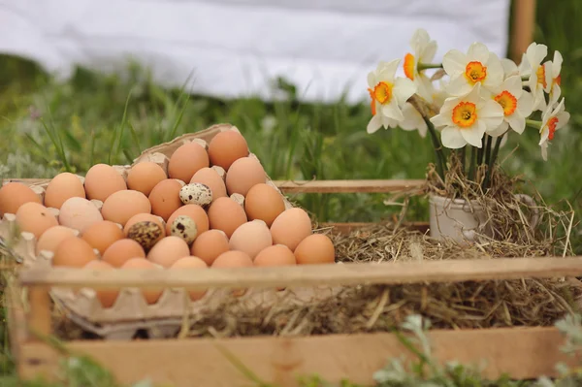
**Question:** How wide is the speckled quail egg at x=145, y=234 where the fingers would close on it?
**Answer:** approximately 0.029 metres

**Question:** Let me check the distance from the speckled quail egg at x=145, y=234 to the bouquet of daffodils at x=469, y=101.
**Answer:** approximately 0.371 metres

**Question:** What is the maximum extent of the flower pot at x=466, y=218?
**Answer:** approximately 0.122 metres

